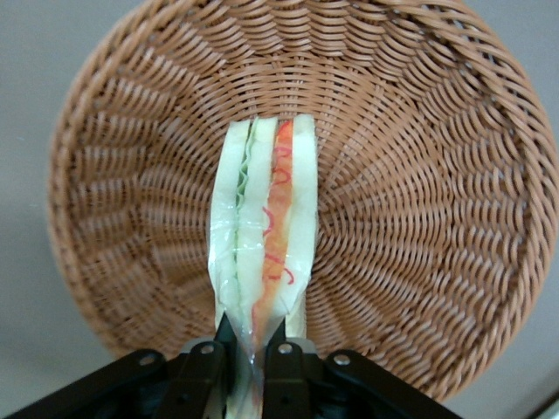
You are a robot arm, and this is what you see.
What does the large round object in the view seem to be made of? It seems to be made of woven wicker.
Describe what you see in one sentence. A plastic-wrapped sandwich is at my black gripper's jaws, above a round woven basket on a grey surface.
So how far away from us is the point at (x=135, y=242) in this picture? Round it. From the viewpoint of this photo, the point at (x=135, y=242) is 25 cm away.
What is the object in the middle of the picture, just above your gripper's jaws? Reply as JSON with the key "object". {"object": "wrapped sandwich"}
